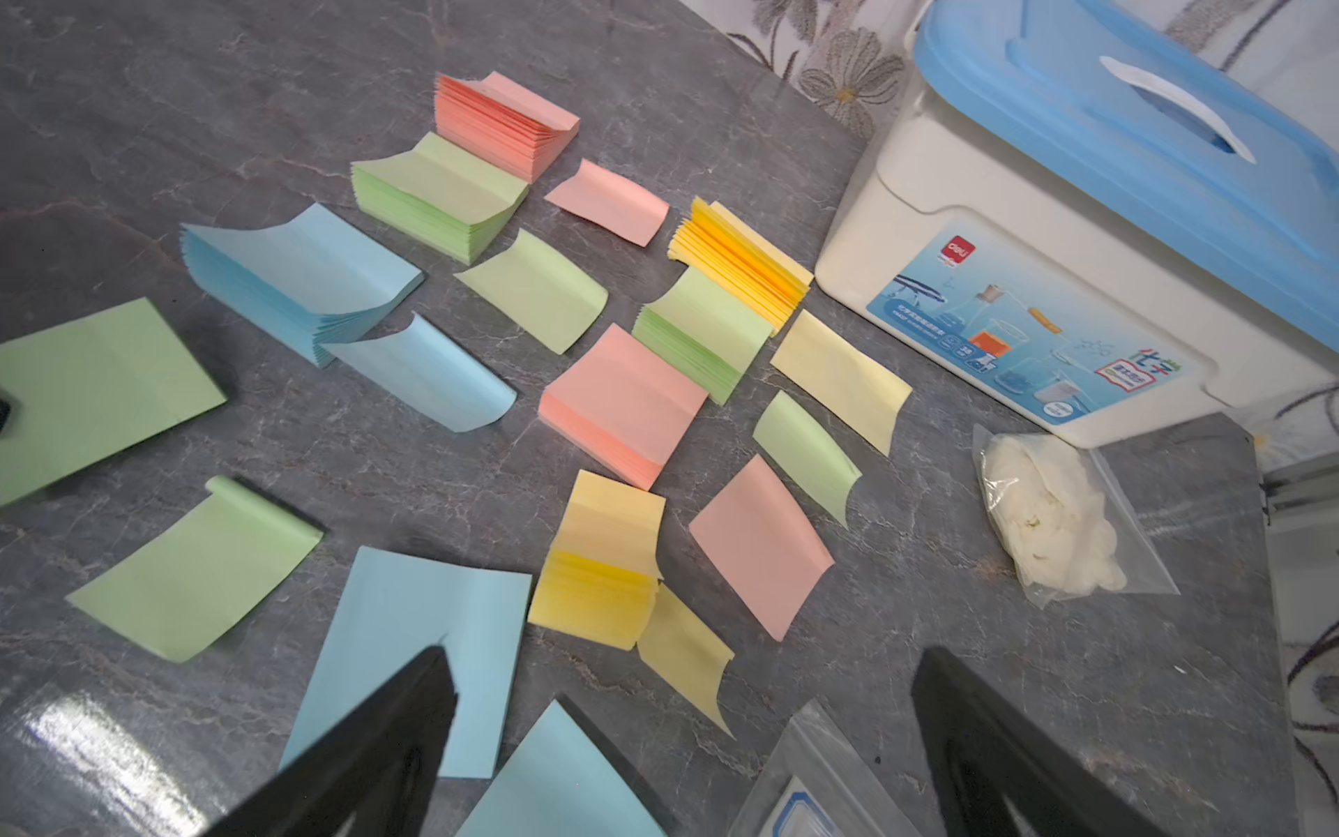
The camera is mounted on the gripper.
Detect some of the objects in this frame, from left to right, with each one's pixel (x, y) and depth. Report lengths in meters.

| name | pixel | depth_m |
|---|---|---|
| green sticky note | [178, 593] | 0.208 |
| blue sticky note | [309, 281] | 0.272 |
| blue sticky note | [392, 607] | 0.207 |
| blue sticky note | [418, 365] | 0.284 |
| green sticky note | [436, 192] | 0.330 |
| green sticky note | [553, 300] | 0.329 |
| blue sticky note | [557, 782] | 0.215 |
| yellow sticky note | [578, 596] | 0.212 |
| pink sticky note | [612, 201] | 0.384 |
| yellow sticky note | [613, 523] | 0.264 |
| pink sticky note | [621, 404] | 0.290 |
| yellow sticky note | [678, 646] | 0.252 |
| green sticky note | [699, 327] | 0.347 |
| pink sticky note | [754, 531] | 0.287 |
| green sticky note | [786, 431] | 0.330 |
| clear plastic bag | [813, 783] | 0.243 |
| yellow sticky note | [858, 390] | 0.367 |
| white plastic storage box | [1066, 210] | 0.268 |
| clear plastic bag | [1069, 529] | 0.336 |

